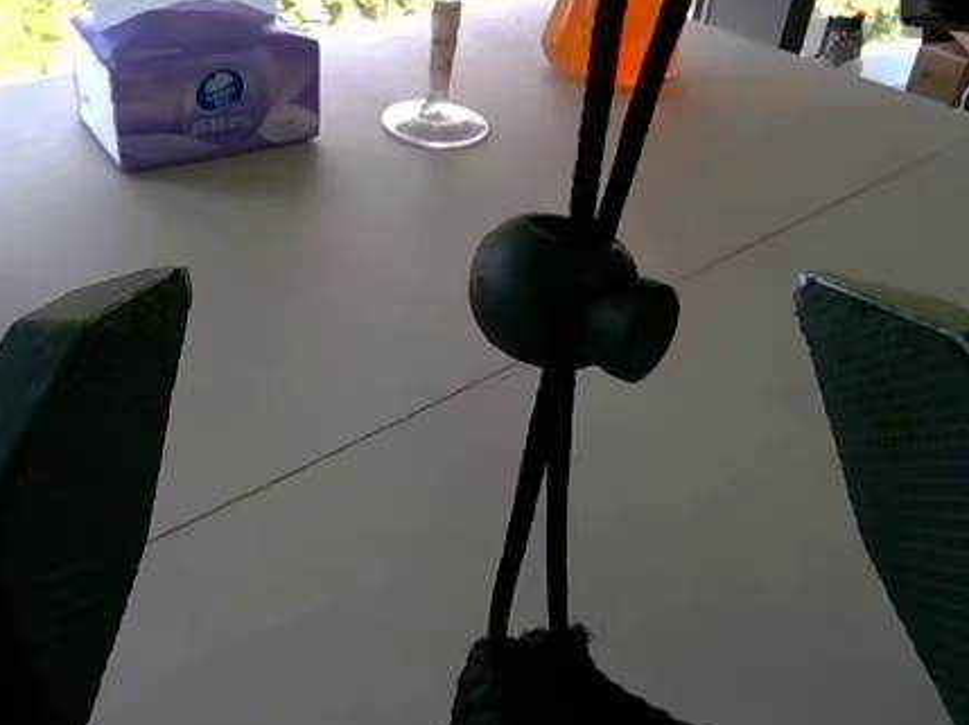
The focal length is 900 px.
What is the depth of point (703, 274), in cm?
42.2
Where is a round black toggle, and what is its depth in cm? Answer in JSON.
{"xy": [540, 278], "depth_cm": 10.1}
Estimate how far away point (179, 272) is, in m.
0.097
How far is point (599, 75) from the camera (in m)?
0.111
